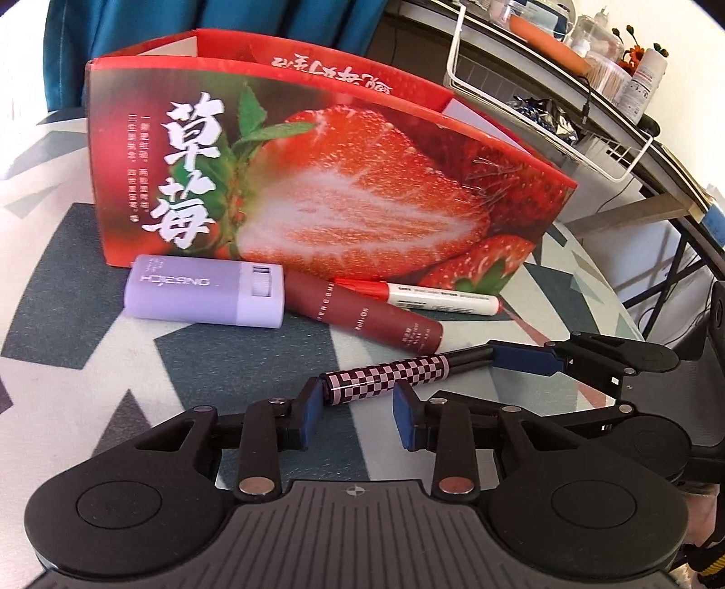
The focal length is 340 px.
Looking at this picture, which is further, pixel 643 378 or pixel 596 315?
pixel 596 315

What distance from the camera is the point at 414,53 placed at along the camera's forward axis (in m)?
0.499

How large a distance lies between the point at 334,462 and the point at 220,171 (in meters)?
0.153

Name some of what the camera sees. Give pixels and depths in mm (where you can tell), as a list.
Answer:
- checkered pink-and-black pen (385, 376)
- lilac case (204, 297): 163 mm
- red-and-white marker (431, 298): 237 mm
- red strawberry box (316, 181): 167 mm
- maroon tube (362, 317): 194 mm
- white wire basket (543, 113)

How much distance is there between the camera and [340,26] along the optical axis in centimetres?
33.3

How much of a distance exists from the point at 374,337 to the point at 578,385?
0.201 m

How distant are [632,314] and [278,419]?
64.69 inches

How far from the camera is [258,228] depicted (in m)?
0.182

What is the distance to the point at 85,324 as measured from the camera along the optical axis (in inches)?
5.75

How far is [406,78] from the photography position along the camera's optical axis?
316 mm

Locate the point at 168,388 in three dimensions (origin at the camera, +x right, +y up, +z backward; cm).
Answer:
(-9.2, -4.0, -14.6)

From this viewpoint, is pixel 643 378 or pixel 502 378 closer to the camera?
pixel 643 378

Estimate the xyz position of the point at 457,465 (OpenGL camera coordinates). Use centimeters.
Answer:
(2.3, -3.5, -6.7)

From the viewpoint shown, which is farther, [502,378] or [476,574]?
[502,378]

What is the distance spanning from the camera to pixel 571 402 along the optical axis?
0.233m

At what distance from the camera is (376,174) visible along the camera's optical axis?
170mm

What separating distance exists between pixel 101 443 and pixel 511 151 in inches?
10.39

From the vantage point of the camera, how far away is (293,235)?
0.190 meters
